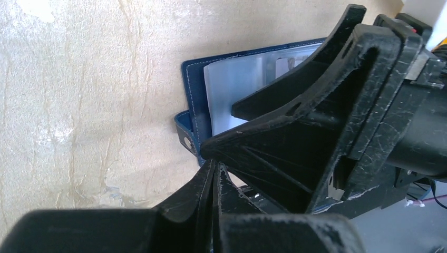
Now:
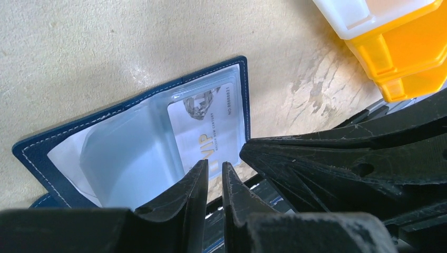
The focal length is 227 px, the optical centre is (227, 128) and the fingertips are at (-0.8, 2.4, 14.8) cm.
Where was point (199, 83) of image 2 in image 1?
[300, 49]
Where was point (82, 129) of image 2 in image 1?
[218, 60]
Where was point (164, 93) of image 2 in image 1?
[274, 52]
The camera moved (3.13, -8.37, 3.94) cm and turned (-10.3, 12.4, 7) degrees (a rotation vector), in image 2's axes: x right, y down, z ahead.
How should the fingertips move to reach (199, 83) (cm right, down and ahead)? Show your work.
Same point in image 1: (300, 49)
Lens distortion: small
Without the rotation = (300, 49) rotated by (10.3, -12.4, -7) degrees = (239, -2)
Disparity in y = -2 - 83 = -85 px
Pixels from centre = -2 - 128 = -130 px
Depth = (focal length * move down - pixels from centre * move ahead) / disparity = (227 * (-8.37) - (-130) * 3.94) / (-85) = (-1899.99 - (-512.2)) / (-85) = -1387.79 / (-85) = 16.3 cm
Right of the camera = (x - centre x) * depth / focal length = (199 - 227) * 16.3 / 227 = -2.0 cm
Down from the camera = (y - centre y) * depth / focal length = (83 - 128) * 16.3 / 227 = -3.2 cm
Offset = (right, down, depth) - fingertips = (-2.0, -3.2, 16.3) - (-0.8, 2.4, 14.8) = (-1.2, -5.6, 1.5) cm
Between the fingers? no
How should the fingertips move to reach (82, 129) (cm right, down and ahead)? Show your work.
Same point in image 1: (218, 60)
Lens distortion: small
Without the rotation = (218, 60) rotated by (10.3, -12.4, -7) degrees = (153, 14)
Disparity in y = 14 - 129 = -115 px
Pixels from centre = 14 - 128 = -114 px
Depth = (focal length * move down - pixels from centre * move ahead) / disparity = (227 * (-8.37) - (-114) * 3.94) / (-115) = (-1899.99 - (-449.16)) / (-115) = -1450.83 / (-115) = 12.6 cm
Right of the camera = (x - centre x) * depth / focal length = (82 - 227) * 12.6 / 227 = -8.0 cm
Down from the camera = (y - centre y) * depth / focal length = (129 - 128) * 12.6 / 227 = 0.1 cm
Offset = (right, down, depth) - fingertips = (-8.0, 0.1, 12.6) - (-0.8, 2.4, 14.8) = (-7.2, -2.3, -2.2) cm
Between the fingers? no
